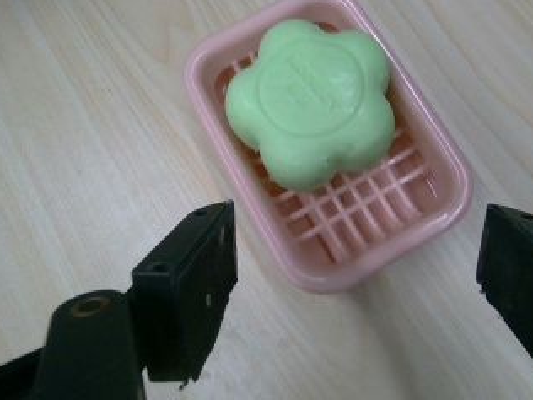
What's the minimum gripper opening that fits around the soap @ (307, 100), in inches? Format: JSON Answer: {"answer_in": 2.4}
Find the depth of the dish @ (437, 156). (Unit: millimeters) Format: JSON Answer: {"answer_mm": 155}
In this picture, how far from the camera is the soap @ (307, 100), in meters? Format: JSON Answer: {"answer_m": 0.130}
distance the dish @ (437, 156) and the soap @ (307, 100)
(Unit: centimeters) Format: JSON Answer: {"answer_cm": 6.2}
